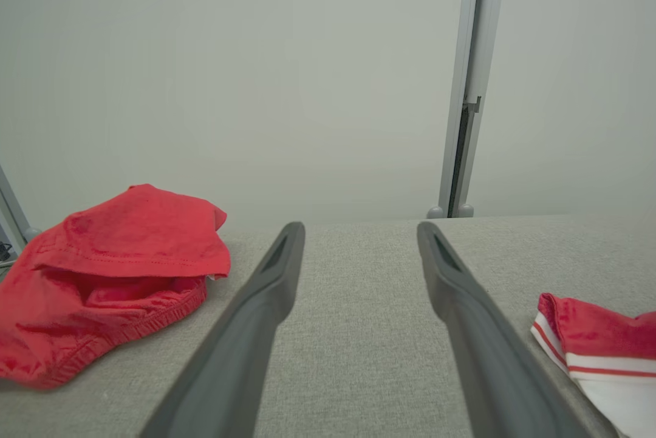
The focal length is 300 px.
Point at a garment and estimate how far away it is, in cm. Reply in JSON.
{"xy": [104, 281], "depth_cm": 21.7}
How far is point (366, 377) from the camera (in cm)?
20.6
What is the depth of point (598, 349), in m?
0.204
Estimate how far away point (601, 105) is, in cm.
67.7
